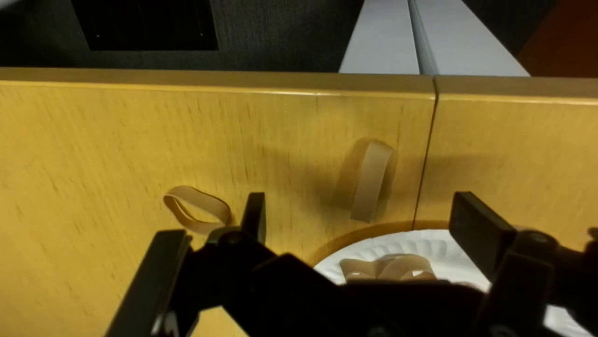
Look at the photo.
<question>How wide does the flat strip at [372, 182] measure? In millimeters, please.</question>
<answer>Roughly 13 mm</answer>
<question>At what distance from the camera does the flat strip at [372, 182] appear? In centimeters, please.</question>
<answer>Roughly 20 cm</answer>
